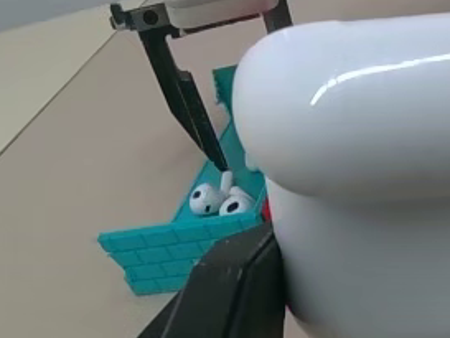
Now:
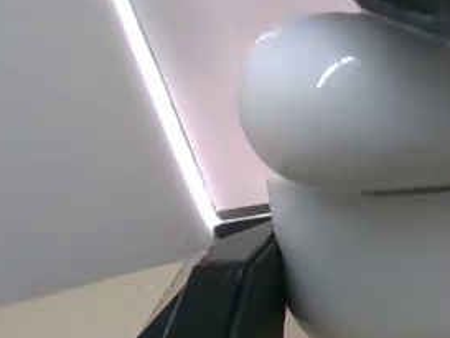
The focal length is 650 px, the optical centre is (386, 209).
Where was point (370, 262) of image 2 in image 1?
moved
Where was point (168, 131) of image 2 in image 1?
out of view
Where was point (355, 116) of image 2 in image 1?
moved
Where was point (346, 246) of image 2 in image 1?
moved
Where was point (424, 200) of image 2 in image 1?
moved
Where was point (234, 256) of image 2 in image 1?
on the gripper
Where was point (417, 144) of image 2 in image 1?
moved
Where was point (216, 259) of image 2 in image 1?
on the gripper
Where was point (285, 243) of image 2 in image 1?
on the gripper
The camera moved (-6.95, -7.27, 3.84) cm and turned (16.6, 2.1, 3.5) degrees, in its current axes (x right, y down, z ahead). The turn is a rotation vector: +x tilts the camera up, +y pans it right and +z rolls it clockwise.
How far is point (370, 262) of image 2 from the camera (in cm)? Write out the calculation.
In image 1: it moved, so can't triangulate
Estimated depth ~ 8.7 cm
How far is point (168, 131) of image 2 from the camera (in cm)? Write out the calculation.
In image 1: out of view, so can't triangulate
Estimated depth ~ 94.1 cm
